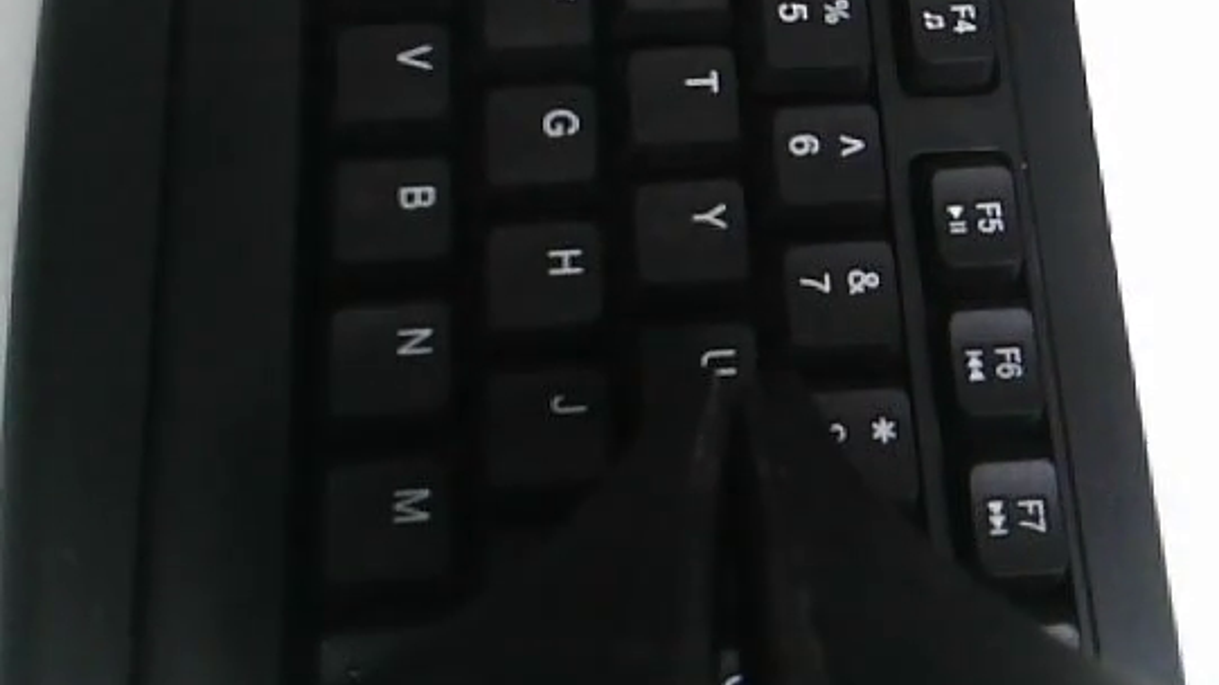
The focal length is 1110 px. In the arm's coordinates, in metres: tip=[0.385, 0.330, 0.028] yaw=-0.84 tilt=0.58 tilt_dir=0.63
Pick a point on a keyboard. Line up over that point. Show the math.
Keyboard: pixel (541, 129)
Spot straight below the gripper: (720, 499)
Gap right in the picture ≈ -0.024 m
Gap up in the picture ≈ 0.047 m
Picture right, in the arm's axes = (cos(yaw), sin(yaw)) = (cos(-0.84), sin(-0.84)) = (0.667, -0.745)
Picture up, in the arm's axes = (-sin(yaw), cos(yaw)) = (0.745, 0.667)
Move = gap right × picture right + gap up × picture up = -0.024 × (0.667, -0.745) + 0.047 × (0.745, 0.667) = (0.019, 0.049) m
Goal = tip + move = (0.385, 0.330) + (0.019, 0.049) = (0.404, 0.379) m
Length of the move = √(0.019² + 0.049²) = 0.053 m
Already lined up (within 0.02 m)? 0.053 ≥ 0.02, so no
